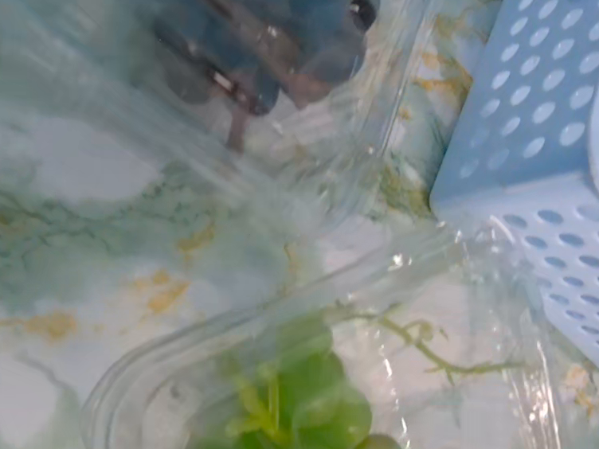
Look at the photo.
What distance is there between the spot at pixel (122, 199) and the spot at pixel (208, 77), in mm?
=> ~43 millimeters.
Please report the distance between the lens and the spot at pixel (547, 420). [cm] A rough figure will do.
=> ~27 centimeters.
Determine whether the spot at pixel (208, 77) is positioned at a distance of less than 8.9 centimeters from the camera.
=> No.
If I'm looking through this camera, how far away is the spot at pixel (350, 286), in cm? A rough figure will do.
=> ~21 centimeters.
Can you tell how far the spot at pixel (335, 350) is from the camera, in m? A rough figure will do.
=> ~0.20 meters.
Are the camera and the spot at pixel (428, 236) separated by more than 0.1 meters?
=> Yes.
